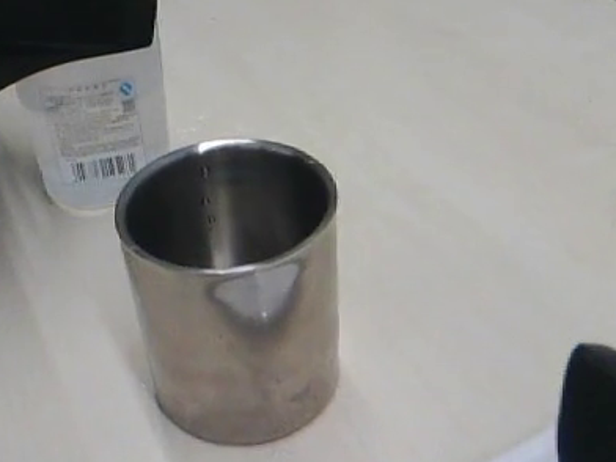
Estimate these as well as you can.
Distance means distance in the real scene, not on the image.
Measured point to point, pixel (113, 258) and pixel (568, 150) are 25.6 centimetres apart.
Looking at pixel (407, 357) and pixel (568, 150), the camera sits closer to pixel (407, 357).
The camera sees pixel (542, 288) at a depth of 35.8 centimetres.
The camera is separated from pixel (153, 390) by 31.9 centimetres.
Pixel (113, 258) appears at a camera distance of 38.7 centimetres.
